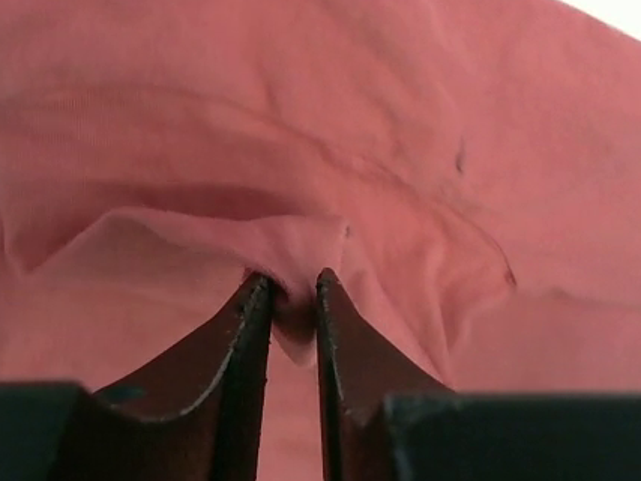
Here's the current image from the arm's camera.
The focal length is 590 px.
Query: how far away is the t-shirt located at (x=281, y=71) from the camera in this shot
Result: 0.188 m.
Query: What's the camera's distance to pixel (x=168, y=271)?
Result: 0.193 m.
Query: how far is it pixel (x=446, y=119) to the t-shirt located at (x=281, y=71)
Result: 0.065 m.
Query: Please tell me the depth of pixel (x=446, y=119) as seen from the camera.
Result: 0.213 m.
Query: Give me the depth of pixel (x=380, y=284).
Result: 0.230 m.
Query: Assess if pixel (x=355, y=343) is at a larger distance from the camera than pixel (x=239, y=60). True or false?
Result: False.
